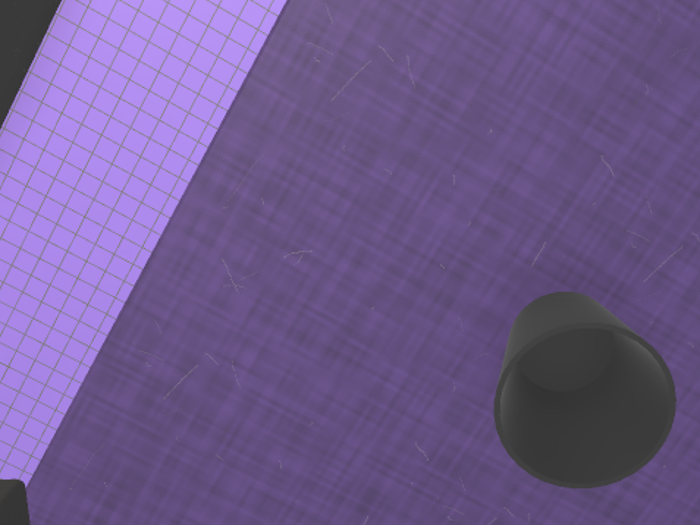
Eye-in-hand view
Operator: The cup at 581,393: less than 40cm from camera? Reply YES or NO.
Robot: NO.
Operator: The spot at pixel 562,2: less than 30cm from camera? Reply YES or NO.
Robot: NO.
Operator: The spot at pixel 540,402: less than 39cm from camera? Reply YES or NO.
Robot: NO.
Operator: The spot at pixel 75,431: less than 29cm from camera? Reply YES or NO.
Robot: NO.
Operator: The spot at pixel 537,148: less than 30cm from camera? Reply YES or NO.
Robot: NO.
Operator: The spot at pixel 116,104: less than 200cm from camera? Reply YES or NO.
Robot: YES.
